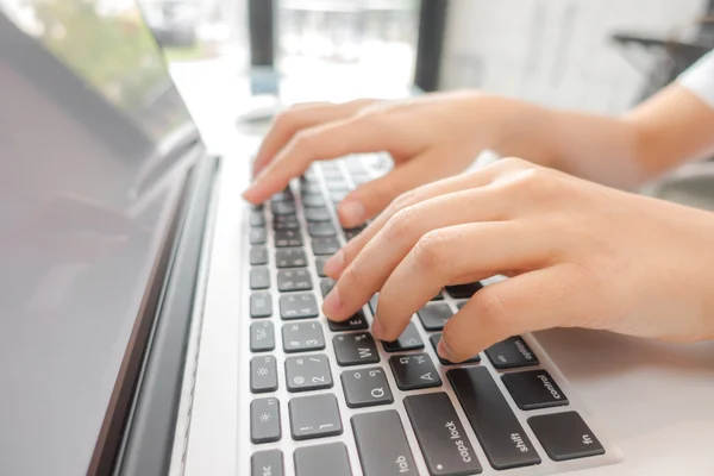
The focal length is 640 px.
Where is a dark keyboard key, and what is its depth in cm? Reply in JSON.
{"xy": [492, 419], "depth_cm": 16.8}
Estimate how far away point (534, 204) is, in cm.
19.4
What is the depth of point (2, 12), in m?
0.218
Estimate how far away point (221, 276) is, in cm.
23.0
